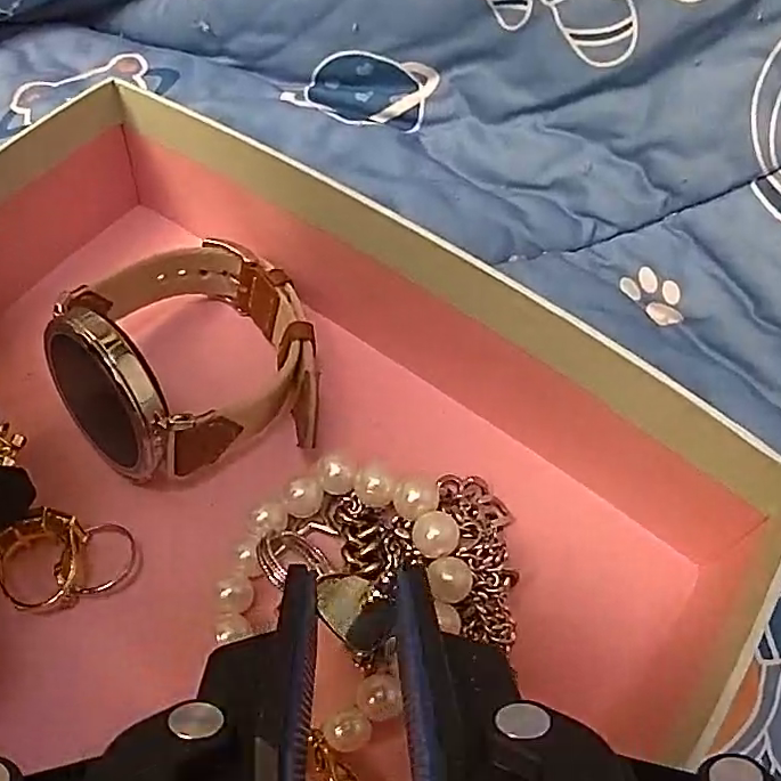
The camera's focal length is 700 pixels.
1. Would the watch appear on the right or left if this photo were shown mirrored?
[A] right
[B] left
[A] right
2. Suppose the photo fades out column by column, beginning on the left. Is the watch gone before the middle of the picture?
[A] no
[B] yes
[B] yes
